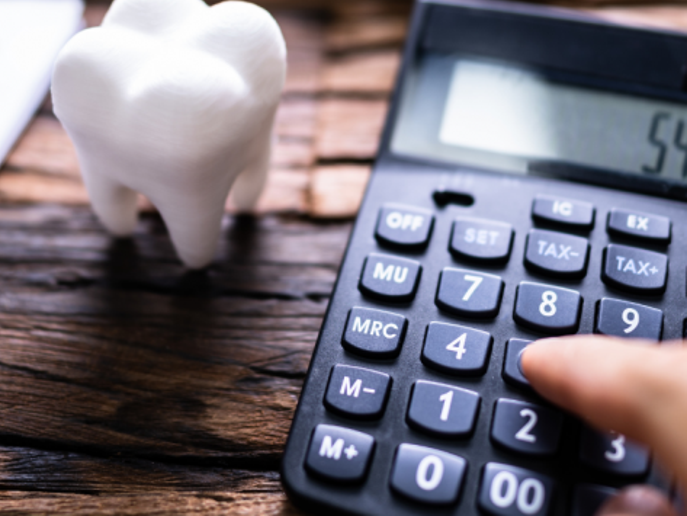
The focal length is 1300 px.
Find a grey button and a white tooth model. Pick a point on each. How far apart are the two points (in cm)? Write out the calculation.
Grey button: at (427, 474), depth: about 22.5 cm
White tooth model: at (172, 108), depth: about 23.2 cm
Gap in the image plane: about 7.8 cm
Depth gap = 23.2 - 22.5 = 0.7 cm
Total distance = sqrt(gap in the image plane^2 + depth gap^2) = sqrt(7.8^2 + 0.7^2) = 7.8 cm
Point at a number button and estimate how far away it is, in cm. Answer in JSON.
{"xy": [443, 409], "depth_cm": 23.2}
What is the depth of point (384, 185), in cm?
26.8
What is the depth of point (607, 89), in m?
0.27
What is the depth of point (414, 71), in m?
0.28
